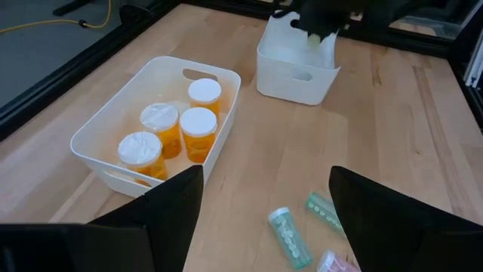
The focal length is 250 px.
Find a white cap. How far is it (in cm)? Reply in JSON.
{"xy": [205, 88], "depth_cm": 33.6}
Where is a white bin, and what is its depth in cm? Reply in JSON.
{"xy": [158, 84], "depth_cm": 37.5}
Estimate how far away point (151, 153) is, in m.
0.26
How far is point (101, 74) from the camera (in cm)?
45.7
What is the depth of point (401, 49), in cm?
61.8
